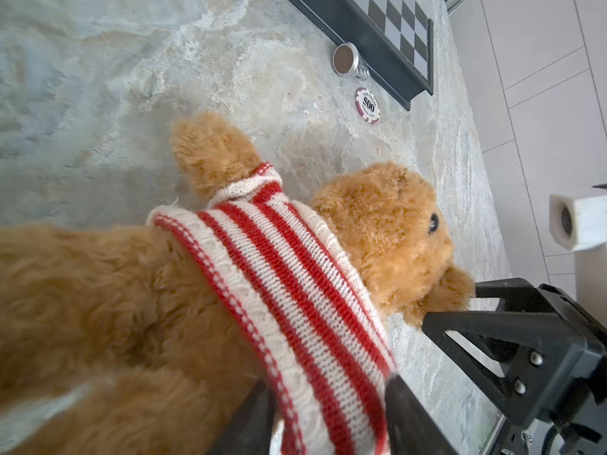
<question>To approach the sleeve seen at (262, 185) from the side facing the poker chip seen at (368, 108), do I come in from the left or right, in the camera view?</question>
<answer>right</answer>
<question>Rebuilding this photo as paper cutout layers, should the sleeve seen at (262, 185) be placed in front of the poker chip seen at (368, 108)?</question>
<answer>yes</answer>
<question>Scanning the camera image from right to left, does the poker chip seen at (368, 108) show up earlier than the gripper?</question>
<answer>yes</answer>
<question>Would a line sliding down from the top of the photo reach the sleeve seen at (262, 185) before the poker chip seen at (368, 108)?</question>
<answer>no</answer>
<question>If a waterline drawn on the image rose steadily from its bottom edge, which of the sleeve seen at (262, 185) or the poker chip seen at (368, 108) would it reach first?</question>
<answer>the sleeve</answer>
